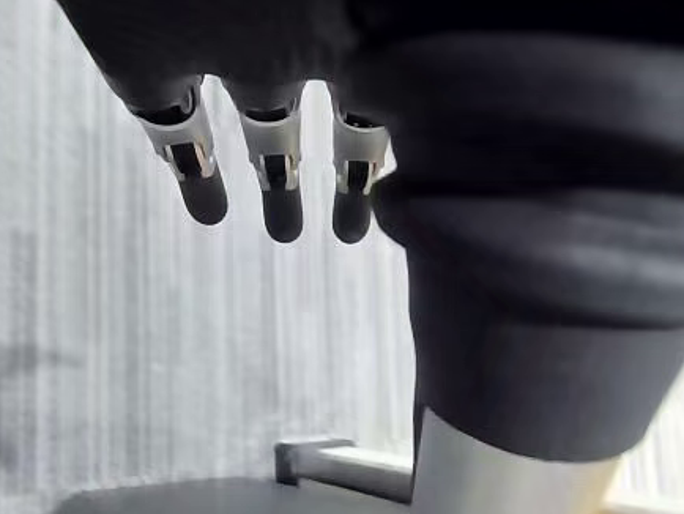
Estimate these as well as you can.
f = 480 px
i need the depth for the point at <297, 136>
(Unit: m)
about 0.149 m
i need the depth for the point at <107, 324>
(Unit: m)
about 0.542 m
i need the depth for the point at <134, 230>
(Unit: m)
about 0.578 m
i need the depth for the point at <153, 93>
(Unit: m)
about 0.095 m
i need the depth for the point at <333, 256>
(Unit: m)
about 0.738 m
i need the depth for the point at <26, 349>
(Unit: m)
about 0.497 m
